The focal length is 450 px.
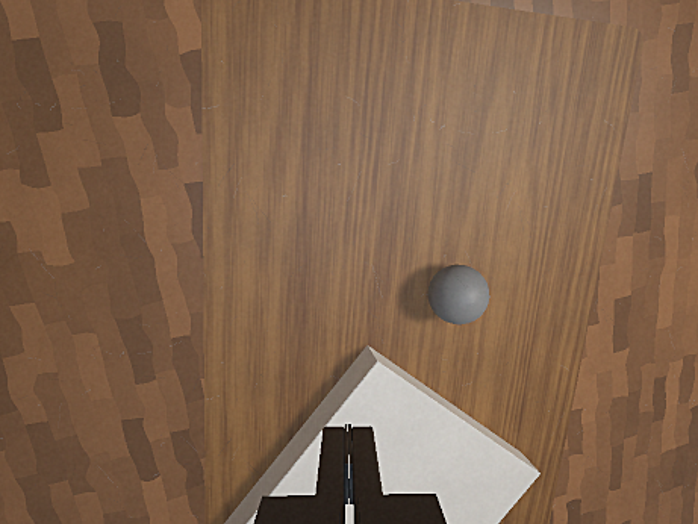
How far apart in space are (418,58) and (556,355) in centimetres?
34.9

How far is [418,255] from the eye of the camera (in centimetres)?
44.3

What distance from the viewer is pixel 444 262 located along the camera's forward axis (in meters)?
0.45

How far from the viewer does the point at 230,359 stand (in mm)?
426

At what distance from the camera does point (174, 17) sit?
0.35m

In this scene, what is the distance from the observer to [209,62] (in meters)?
0.36

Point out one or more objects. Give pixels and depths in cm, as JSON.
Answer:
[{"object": "box", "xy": [406, 455], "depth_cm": 45.1}, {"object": "ball", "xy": [458, 294], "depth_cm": 40.3}]

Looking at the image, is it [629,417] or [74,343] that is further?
[629,417]

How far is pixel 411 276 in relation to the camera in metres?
0.45

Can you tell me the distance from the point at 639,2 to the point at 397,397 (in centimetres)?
44.1

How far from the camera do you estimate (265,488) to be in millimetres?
441

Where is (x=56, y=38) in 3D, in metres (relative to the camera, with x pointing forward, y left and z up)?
(0.336, 0.219, 0.167)

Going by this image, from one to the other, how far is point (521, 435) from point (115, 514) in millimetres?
437

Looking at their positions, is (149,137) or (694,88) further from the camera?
(694,88)

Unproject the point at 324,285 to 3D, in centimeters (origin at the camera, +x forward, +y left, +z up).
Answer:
(42.9, 2.3, -2.2)

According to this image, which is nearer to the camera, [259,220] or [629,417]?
[259,220]

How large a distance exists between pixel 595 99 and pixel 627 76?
3.9cm

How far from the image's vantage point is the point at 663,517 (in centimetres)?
61.5
